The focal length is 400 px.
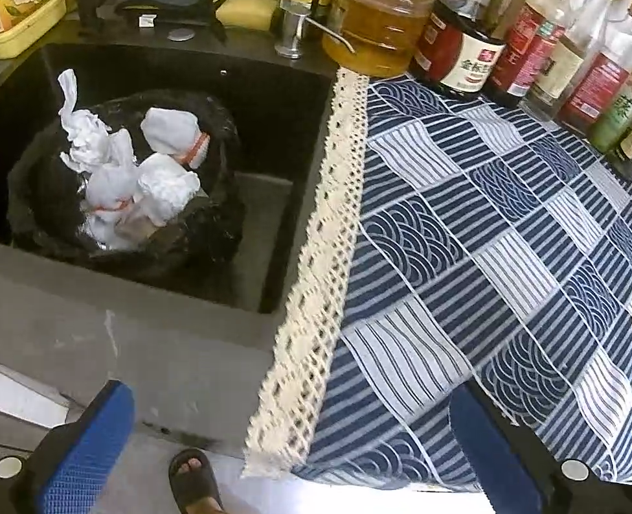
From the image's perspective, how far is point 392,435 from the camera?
0.235m

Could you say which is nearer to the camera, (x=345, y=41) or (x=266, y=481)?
(x=345, y=41)

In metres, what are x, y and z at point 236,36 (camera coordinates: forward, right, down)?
(0.443, -0.097, -0.279)

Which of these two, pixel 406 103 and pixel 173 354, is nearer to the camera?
pixel 173 354

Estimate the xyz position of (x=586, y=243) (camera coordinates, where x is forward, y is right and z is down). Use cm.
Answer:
(37.8, 30.8, -1.9)

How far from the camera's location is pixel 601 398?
282 millimetres

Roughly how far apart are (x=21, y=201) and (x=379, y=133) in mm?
366

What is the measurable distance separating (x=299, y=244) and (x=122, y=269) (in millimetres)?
163

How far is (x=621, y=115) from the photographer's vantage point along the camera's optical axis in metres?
0.440

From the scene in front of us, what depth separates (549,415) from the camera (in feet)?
0.864

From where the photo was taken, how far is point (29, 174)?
34.7 cm

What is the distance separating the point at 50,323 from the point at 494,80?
558mm

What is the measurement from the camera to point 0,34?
0.330m

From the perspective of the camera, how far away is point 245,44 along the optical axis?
43.5cm

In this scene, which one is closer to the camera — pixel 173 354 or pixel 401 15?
pixel 173 354

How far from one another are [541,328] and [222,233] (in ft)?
1.012

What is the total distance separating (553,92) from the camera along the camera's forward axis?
441 mm

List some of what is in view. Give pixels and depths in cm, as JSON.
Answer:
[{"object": "sponge", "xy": [245, 10], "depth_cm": 43.9}, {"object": "black trash bag", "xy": [215, 224], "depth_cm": 37.1}]
